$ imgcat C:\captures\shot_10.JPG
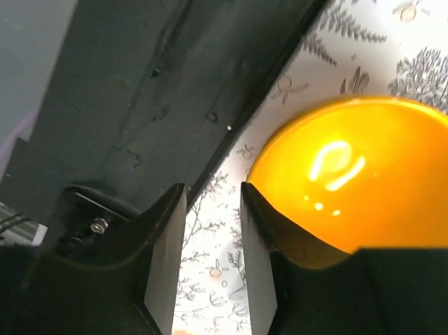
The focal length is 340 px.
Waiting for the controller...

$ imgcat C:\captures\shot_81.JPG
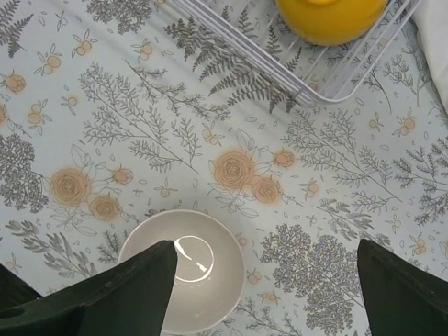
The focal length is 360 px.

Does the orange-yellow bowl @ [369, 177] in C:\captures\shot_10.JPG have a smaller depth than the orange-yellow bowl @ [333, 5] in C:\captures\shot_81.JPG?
Yes.
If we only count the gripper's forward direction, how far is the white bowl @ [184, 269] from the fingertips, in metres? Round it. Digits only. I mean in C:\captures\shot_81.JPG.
0.11
